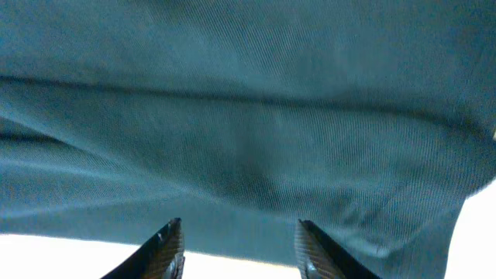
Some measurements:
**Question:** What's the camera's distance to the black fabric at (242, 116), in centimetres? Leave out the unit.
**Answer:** 12.2

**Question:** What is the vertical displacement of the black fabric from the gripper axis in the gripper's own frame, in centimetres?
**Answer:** 3.0 up

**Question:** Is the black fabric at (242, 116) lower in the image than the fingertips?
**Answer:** no

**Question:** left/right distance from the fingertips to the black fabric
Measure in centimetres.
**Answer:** 0.2 left

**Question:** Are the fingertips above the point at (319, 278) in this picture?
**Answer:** yes

